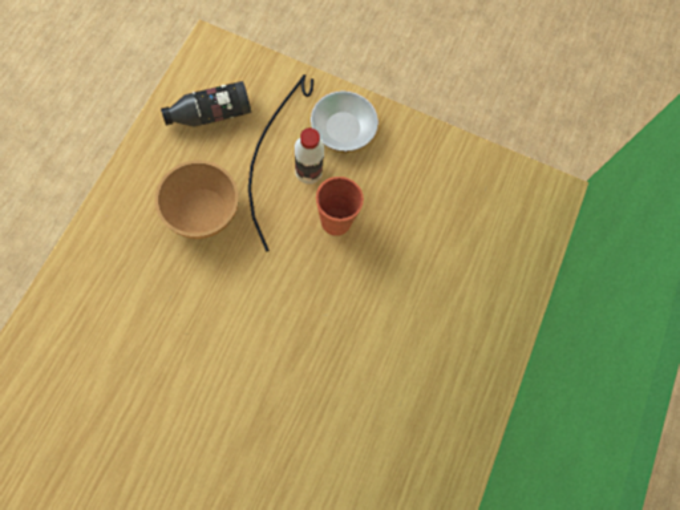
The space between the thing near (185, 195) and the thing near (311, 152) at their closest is 10.1 centimetres.
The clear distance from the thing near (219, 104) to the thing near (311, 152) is 11.4 centimetres.
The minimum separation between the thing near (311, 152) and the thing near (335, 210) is 4.2 centimetres.
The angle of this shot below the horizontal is 72°.
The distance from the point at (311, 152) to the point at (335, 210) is 11.9 centimetres.
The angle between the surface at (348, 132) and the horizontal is 1°.
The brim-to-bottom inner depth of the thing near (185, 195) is 5.3 centimetres.
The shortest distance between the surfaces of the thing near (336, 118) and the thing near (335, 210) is 8.6 centimetres.
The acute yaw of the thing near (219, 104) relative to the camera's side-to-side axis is 18°.
